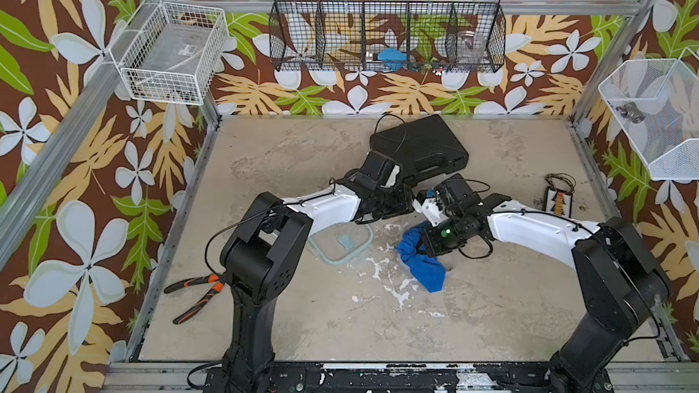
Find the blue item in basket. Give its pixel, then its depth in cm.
(392, 58), 95.6 cm
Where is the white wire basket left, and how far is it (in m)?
(175, 52), 0.870 m
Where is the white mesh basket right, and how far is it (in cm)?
(692, 127), 80.7 cm
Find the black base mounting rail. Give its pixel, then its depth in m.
(527, 388), 0.754 m
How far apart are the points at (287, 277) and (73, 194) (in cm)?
45.2
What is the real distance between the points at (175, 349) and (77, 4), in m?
0.705
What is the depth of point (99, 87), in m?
0.710
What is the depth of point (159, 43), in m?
0.890
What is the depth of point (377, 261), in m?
0.924
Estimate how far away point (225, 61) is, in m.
1.102
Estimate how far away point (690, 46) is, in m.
0.811
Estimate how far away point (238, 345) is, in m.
0.611
